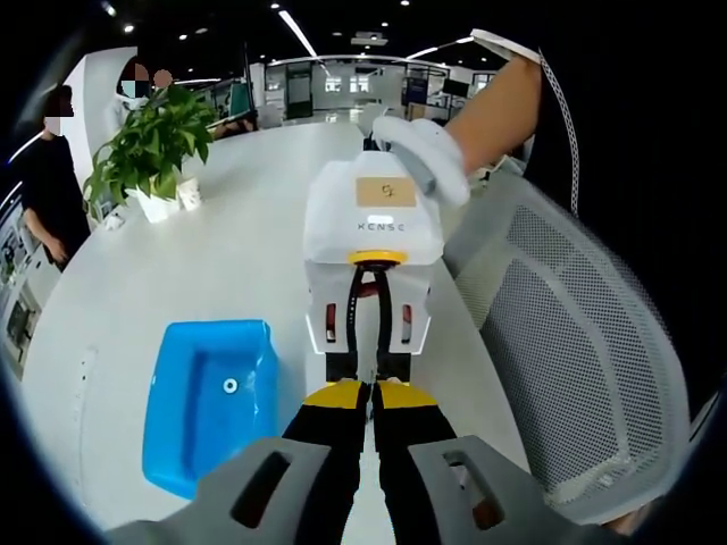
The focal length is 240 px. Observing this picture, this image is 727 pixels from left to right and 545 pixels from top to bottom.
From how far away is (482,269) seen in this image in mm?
306

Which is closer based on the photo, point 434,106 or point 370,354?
point 370,354

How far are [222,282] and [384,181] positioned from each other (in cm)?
29.7

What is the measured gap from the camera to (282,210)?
0.443 m

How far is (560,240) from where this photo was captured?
204mm

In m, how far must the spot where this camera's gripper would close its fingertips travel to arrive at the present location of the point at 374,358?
0.118

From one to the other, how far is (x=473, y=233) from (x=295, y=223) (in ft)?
0.965

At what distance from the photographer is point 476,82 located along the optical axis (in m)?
3.578

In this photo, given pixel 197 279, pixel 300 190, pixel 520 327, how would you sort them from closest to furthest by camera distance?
pixel 520 327 → pixel 197 279 → pixel 300 190

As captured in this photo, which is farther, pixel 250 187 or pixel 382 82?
pixel 382 82

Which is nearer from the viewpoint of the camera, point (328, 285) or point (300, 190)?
point (328, 285)

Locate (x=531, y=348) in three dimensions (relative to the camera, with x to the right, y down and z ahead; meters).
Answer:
(0.182, 0.083, 0.214)

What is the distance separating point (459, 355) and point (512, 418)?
0.093 meters

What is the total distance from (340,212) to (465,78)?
5.826 m

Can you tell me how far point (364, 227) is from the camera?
9.9 centimetres

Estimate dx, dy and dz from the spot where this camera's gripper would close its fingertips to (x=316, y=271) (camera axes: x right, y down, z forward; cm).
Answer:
(-3.8, -6.0, 4.5)

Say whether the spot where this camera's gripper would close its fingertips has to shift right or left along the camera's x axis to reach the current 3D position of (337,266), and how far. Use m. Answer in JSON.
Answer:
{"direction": "left", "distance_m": 0.024}

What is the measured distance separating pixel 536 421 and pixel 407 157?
0.274 m

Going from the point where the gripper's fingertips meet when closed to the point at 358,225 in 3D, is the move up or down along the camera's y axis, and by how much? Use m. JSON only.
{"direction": "up", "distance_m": 0.079}

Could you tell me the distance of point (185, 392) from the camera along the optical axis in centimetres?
17.2

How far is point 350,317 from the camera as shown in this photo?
160mm

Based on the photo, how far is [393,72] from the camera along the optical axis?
3.666 meters

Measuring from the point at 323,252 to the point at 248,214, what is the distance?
1.346ft

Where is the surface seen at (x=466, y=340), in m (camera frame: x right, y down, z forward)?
(0.110, 0.074, 0.245)

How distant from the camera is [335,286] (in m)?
0.161

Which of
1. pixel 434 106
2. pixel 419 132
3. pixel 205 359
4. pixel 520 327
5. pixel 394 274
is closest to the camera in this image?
pixel 419 132

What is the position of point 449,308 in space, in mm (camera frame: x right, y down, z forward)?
(99, 42, 279)
